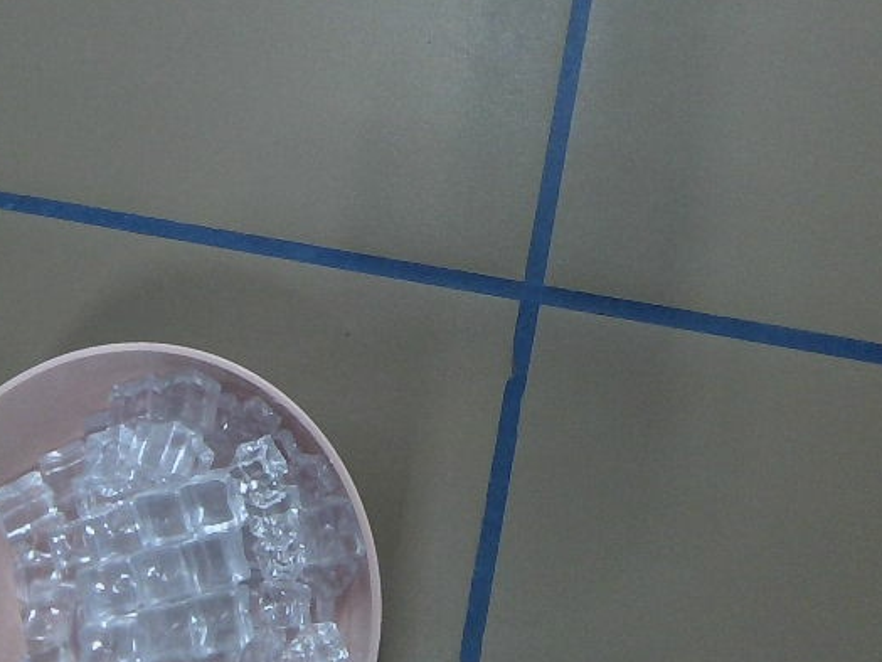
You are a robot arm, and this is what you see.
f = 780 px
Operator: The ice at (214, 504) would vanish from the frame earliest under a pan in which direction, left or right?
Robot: right
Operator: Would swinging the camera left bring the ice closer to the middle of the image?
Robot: yes
